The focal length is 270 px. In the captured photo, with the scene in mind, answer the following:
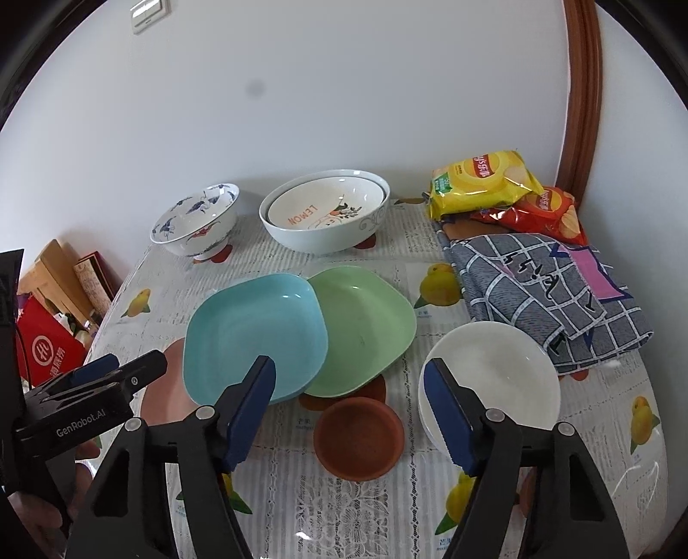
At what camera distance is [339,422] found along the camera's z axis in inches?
7.92

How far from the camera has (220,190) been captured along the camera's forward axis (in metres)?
0.439

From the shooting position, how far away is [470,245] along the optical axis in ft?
0.941

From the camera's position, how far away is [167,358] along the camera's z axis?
256 mm

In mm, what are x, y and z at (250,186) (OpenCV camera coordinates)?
(-196, -210, 467)

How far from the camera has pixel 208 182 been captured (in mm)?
451

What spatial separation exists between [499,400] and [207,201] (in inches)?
22.09

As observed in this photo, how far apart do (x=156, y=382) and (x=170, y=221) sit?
321 millimetres

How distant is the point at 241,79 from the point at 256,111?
0.071 metres

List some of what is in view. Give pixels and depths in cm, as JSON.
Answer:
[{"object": "big white bowl", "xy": [327, 215], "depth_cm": 42.8}, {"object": "little brown dish", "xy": [359, 437], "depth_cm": 19.8}, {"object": "green plate", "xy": [366, 327], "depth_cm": 28.7}, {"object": "tabletop", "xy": [344, 495], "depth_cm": 17.4}, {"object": "blue plate", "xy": [254, 336], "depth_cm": 25.1}]

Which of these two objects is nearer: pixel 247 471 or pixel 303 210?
pixel 247 471

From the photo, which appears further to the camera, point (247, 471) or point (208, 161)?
point (208, 161)

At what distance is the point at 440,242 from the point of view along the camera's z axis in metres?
0.371

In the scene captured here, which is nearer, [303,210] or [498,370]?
[498,370]

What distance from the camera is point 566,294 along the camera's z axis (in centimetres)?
24.4

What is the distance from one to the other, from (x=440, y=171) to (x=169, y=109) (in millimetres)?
522

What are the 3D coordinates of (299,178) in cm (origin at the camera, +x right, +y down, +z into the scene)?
(-8.9, -20.2, 43.1)

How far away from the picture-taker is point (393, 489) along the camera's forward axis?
0.572ft
